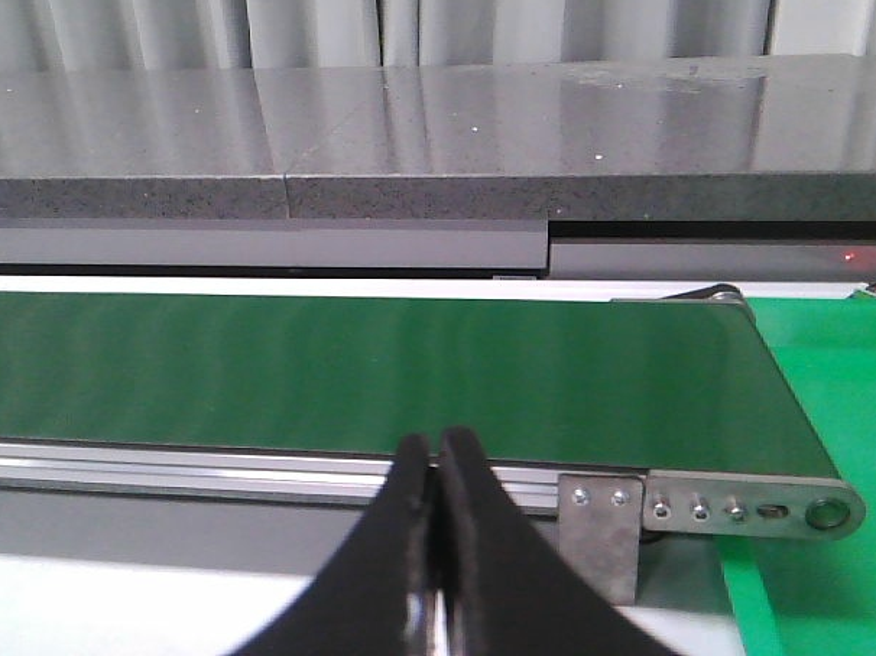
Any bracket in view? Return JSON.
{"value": true}

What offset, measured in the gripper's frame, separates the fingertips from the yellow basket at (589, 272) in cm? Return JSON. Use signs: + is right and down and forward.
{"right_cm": null, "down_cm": null, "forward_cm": null}

